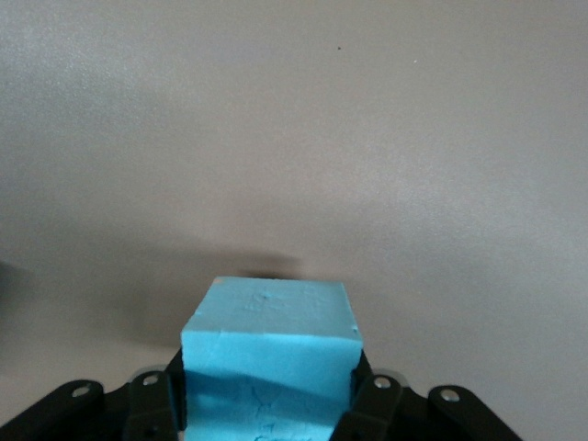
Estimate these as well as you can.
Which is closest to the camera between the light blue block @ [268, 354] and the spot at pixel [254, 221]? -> light blue block @ [268, 354]
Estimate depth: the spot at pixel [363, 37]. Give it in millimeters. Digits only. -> 191
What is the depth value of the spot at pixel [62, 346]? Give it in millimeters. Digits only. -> 199
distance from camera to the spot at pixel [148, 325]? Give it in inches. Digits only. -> 8.0
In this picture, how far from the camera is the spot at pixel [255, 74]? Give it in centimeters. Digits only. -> 18.7
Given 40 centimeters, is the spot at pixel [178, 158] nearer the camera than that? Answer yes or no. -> yes
